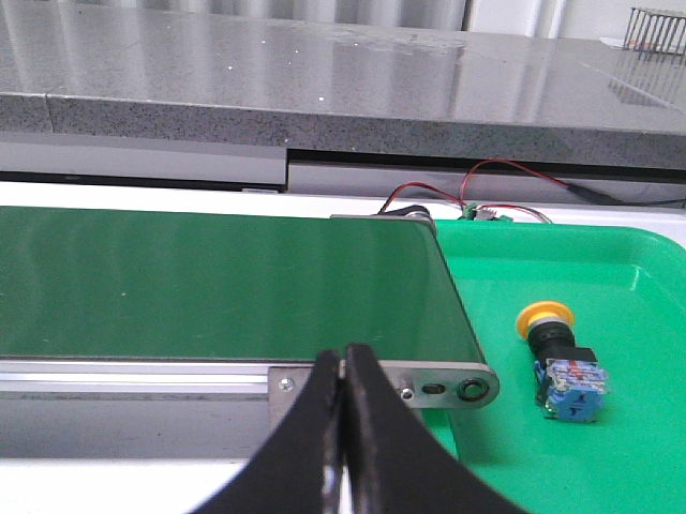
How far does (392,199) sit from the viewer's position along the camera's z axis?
54.2 centimetres

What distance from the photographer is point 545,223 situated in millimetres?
490

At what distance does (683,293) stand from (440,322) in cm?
26.1

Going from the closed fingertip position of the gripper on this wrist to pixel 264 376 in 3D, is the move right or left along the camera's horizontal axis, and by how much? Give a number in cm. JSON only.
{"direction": "left", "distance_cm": 4.0}

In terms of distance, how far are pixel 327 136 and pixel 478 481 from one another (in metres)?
0.489

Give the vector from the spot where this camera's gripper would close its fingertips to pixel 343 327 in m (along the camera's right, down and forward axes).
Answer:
(-0.001, 0.013, 0.170)

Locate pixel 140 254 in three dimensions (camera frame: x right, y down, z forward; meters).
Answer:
(-0.126, 0.006, 0.336)

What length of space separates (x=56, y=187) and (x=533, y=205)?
51.3 cm

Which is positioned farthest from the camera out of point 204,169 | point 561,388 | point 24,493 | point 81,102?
point 204,169

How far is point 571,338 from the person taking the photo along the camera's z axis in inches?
13.73

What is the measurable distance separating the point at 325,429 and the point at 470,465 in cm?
24.2

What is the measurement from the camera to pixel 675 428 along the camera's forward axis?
0.324 m

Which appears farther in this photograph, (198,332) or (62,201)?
(62,201)

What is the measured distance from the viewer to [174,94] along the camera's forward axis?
53.7 centimetres

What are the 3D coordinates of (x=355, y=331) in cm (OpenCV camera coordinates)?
(0.8, 4.7, 28.3)

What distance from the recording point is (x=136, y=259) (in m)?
0.330

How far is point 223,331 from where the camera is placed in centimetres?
27.8

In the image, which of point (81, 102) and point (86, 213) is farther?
point (81, 102)

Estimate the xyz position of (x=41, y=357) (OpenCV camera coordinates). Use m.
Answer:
(-0.143, 0.054, 0.254)

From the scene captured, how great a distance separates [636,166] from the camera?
1.857 feet

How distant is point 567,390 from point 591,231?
217mm

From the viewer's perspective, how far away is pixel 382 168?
0.578 metres

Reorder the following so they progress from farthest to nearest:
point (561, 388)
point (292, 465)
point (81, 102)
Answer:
1. point (81, 102)
2. point (561, 388)
3. point (292, 465)

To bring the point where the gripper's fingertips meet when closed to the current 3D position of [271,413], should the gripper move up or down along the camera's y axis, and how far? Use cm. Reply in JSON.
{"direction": "down", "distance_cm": 5.4}

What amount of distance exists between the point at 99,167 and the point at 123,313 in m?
0.325

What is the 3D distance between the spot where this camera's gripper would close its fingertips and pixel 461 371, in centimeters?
15.8

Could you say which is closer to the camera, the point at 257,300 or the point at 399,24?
the point at 257,300
